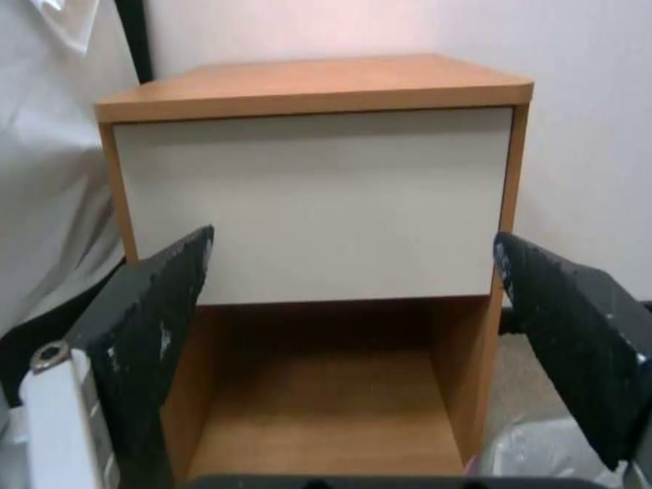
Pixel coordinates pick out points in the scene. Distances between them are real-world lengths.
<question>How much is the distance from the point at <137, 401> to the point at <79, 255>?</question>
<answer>34.9 cm.</answer>
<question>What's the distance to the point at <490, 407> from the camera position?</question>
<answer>63.2 cm.</answer>
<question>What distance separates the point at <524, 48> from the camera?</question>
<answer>59.1 cm.</answer>
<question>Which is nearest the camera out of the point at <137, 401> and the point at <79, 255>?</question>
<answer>The point at <137, 401>.</answer>
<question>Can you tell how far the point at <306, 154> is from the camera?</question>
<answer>32.2 cm.</answer>
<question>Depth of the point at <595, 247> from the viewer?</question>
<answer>70.2 cm.</answer>
